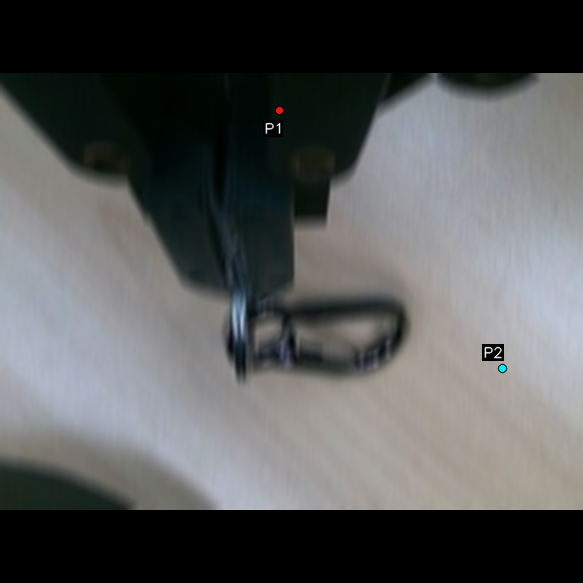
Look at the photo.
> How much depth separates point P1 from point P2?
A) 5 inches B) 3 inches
B) 3 inches
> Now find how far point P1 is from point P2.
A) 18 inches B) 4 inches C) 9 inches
B) 4 inches
